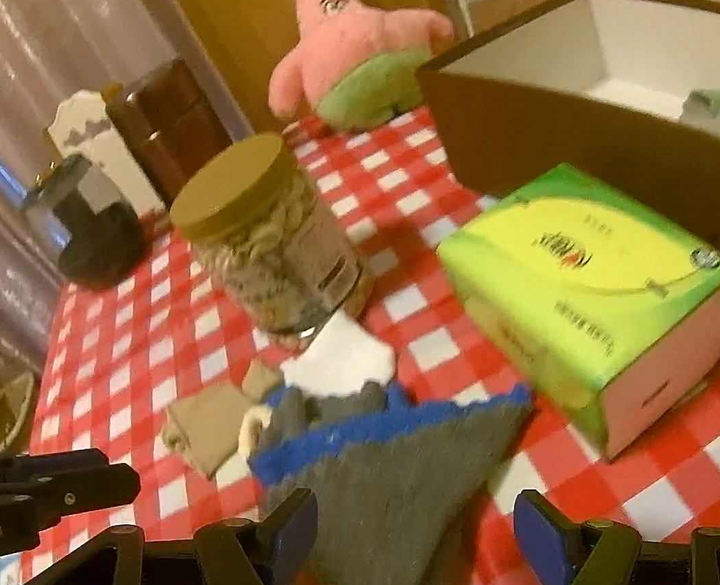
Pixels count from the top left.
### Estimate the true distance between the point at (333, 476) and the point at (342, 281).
approx. 0.15 metres

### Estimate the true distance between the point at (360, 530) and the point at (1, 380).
approx. 2.13 metres

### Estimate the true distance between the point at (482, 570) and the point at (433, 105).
approx. 0.33 metres

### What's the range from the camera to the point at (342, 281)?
approx. 0.36 metres

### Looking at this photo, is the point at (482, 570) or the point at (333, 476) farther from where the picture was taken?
the point at (333, 476)

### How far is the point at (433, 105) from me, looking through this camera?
approx. 0.39 metres

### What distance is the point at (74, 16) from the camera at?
approx. 1.15 metres

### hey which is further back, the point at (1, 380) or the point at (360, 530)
the point at (1, 380)

